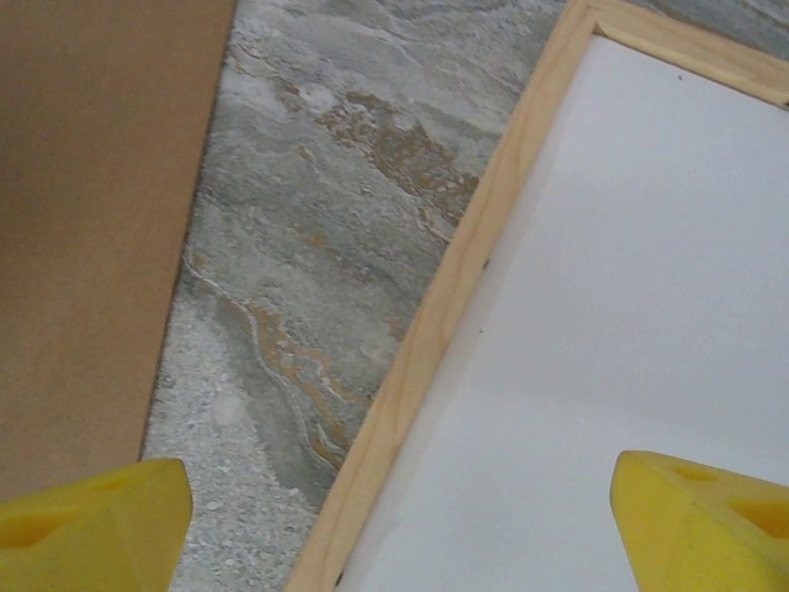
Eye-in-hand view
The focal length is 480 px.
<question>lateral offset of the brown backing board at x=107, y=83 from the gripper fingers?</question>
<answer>0.128 m to the left.</answer>
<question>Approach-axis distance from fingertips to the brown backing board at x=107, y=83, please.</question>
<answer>Approx. 0.162 m.</answer>
